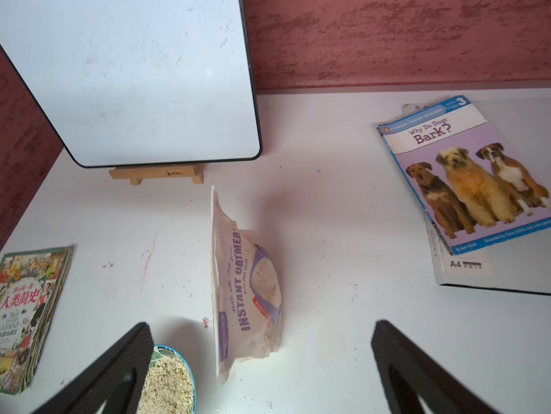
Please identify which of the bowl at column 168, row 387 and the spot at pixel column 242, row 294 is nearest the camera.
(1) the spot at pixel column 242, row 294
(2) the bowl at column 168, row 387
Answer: 1
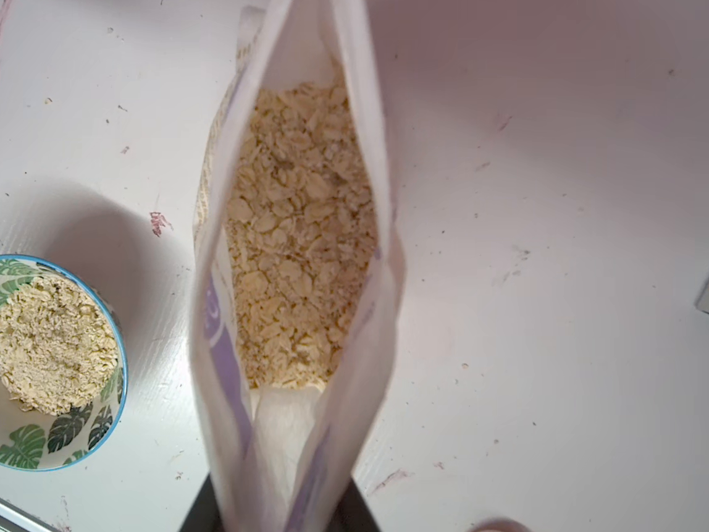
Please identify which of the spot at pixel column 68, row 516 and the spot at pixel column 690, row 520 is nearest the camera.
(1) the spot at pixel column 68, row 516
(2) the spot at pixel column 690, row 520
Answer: 1
